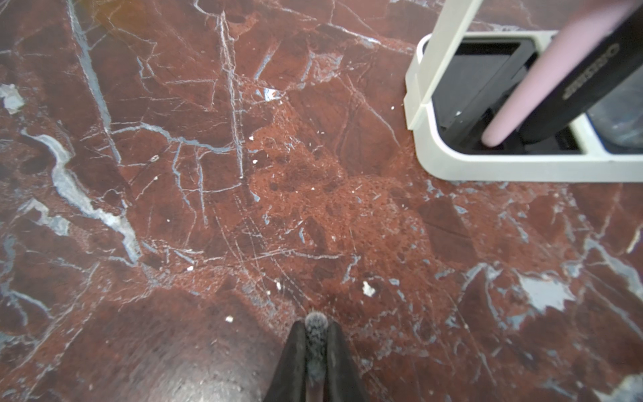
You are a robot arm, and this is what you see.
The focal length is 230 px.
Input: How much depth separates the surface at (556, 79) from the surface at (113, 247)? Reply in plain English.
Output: Close to 0.045 m.
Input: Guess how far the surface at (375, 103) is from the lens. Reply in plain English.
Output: The depth is 0.142 m.
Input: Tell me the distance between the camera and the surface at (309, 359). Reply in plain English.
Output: 0.094 m.
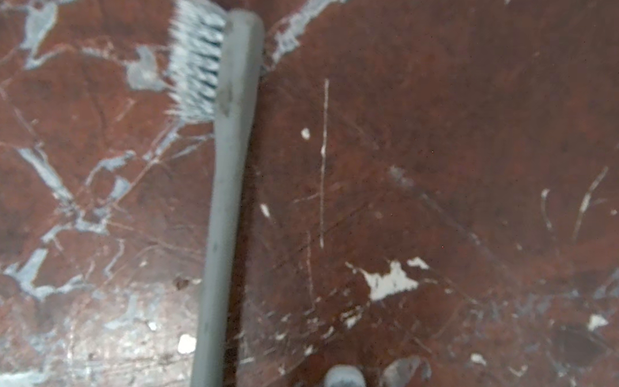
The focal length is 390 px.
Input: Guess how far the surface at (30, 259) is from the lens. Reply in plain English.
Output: The depth is 0.095 m.
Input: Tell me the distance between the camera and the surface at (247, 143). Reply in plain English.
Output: 0.086 m.
